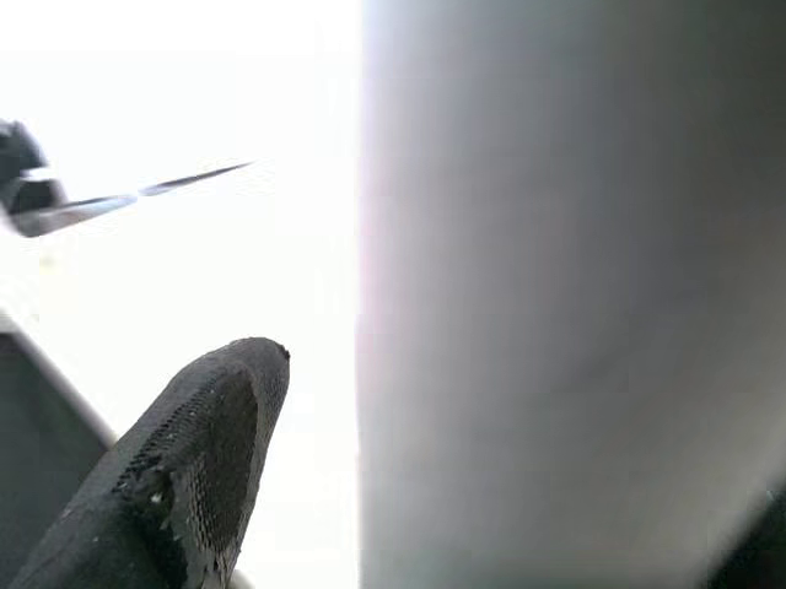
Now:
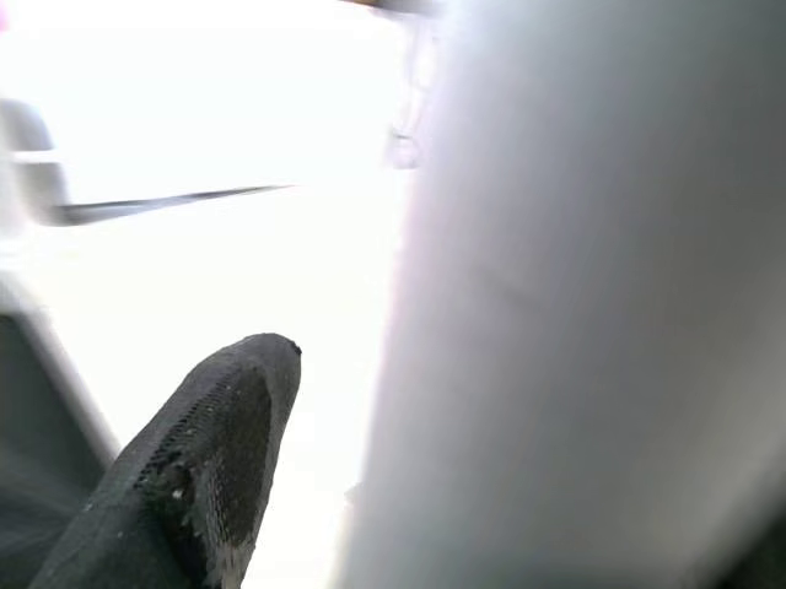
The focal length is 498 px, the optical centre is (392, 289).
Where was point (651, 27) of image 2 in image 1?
out of view
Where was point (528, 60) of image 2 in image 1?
out of view
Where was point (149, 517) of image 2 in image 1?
on the gripper
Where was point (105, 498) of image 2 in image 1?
on the gripper
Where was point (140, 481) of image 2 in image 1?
on the gripper
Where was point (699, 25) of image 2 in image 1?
out of view
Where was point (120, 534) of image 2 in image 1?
on the gripper
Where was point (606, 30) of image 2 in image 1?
out of view
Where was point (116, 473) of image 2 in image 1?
on the gripper
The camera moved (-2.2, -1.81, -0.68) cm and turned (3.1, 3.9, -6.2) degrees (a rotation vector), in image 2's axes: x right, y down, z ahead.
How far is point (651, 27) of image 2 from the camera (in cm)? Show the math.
Same point in image 1: out of view, so can't triangulate
Estimated depth ≈ 7.5 cm
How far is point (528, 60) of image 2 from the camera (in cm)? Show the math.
Same point in image 1: out of view, so can't triangulate
Estimated depth ≈ 8.6 cm
